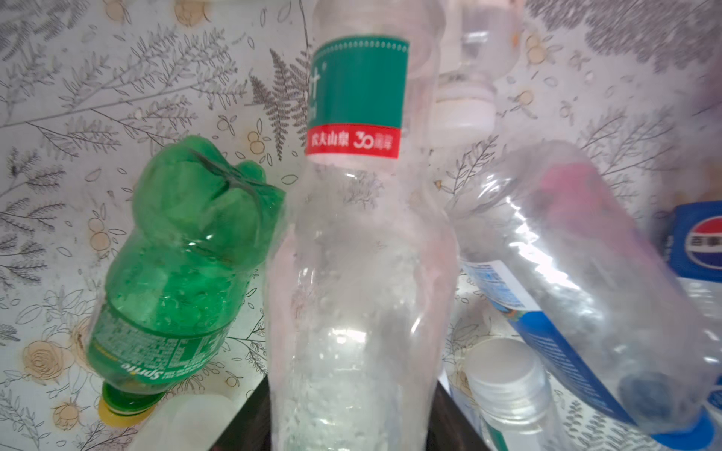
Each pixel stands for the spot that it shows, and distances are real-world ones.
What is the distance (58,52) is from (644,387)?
35.7cm

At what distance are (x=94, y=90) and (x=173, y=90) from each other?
0.157ft

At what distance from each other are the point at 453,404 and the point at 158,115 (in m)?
0.208

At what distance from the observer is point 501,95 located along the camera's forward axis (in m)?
0.160

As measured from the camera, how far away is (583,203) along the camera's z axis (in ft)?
0.379

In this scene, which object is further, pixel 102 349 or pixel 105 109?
pixel 105 109

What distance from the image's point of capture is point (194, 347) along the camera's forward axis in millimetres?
120

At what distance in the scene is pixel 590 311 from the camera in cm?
11.5

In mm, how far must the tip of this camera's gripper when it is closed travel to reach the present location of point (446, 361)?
112

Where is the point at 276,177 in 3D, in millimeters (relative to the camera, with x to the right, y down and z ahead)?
(-48, -36, 162)

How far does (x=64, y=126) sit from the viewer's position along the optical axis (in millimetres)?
157

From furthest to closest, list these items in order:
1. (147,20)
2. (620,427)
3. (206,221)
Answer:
1. (620,427)
2. (147,20)
3. (206,221)

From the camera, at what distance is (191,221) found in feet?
0.321

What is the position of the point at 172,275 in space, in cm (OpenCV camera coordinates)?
(-7.2, 1.4, 10.2)

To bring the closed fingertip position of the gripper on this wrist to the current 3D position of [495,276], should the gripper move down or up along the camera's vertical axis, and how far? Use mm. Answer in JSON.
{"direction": "up", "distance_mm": 33}

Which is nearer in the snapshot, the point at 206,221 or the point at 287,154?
the point at 206,221

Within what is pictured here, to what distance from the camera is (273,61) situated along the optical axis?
155 millimetres

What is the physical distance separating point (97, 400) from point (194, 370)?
0.371ft

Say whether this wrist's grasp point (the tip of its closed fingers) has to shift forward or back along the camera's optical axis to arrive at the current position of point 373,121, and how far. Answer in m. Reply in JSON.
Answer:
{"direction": "back", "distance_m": 0.029}

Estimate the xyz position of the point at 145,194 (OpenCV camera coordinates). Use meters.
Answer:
(-0.077, -0.015, 0.095)

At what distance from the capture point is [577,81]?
159mm

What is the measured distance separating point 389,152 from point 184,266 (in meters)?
0.091

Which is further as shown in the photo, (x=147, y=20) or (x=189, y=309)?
(x=147, y=20)

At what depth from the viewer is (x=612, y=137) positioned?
163mm

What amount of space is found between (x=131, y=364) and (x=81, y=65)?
170mm

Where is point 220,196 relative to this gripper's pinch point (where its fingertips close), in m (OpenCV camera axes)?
(-0.051, -0.066, 0.006)

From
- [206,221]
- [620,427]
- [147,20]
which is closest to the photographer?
[206,221]
